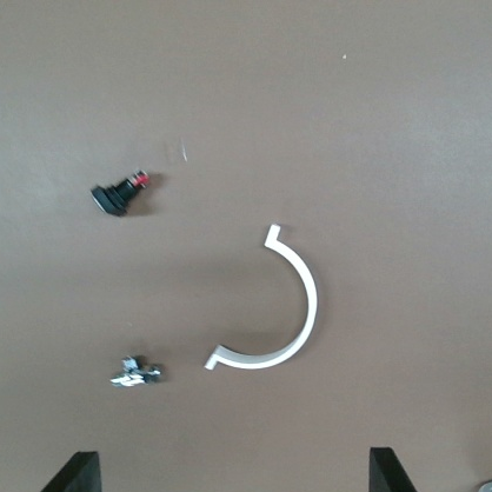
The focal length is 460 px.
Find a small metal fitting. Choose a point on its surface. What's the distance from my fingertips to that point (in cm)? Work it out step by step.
Where the fingertips would meet: pixel (237, 460), depth ≈ 16.4 cm
Small metal fitting: pixel (138, 373), depth ≈ 58.1 cm
Ahead = object depth - fingertip depth = 58.1 - 16.4 = 41.7 cm
Right of the fingertips ≈ -15.3 cm
Down from the fingertips ≈ 4.7 cm
Total distance = √(ahead² + right² + down²) = √(41.7² + (-15.3)² + 4.7²) = 44.7 cm
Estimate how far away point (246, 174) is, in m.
0.525
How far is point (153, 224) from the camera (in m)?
0.554
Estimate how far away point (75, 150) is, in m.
0.551
